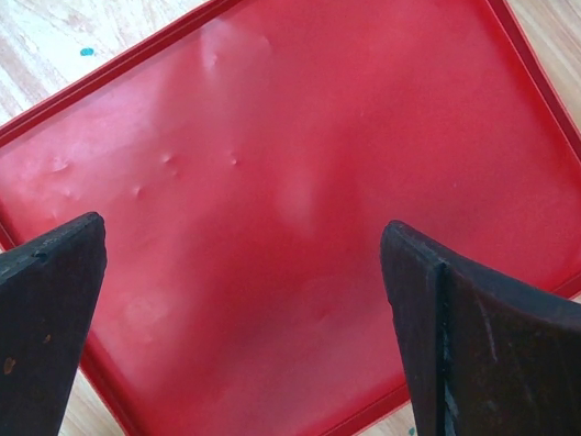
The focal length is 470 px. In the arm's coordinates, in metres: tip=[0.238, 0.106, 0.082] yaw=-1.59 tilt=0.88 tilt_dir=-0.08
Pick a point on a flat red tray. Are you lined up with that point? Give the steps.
Flat red tray: pixel (294, 185)
Spot straight below the gripper: (239, 208)
Error right in the picture: about 0.025 m
Error up in the picture: about 0.010 m
Picture right, in the arm's axes = (cos(yaw), sin(yaw)) = (cos(-1.59), sin(-1.59)) = (-0.019, -1.000)
Picture up, in the arm's axes = (-sin(yaw), cos(yaw)) = (1.000, -0.019)
Move = error right * picture right + error up * picture up = 0.025 * (-0.019, -1.000) + 0.010 * (1.000, -0.019) = (0.010, -0.025) m
Goal = tip + move = (0.238, 0.106) + (0.010, -0.025) = (0.248, 0.081) m
Length of the move = sqrt(0.010^2 + (-0.025)^2) = 0.027 m
Lined up (within 0.02 m)? 0.027 >= 0.02, so no
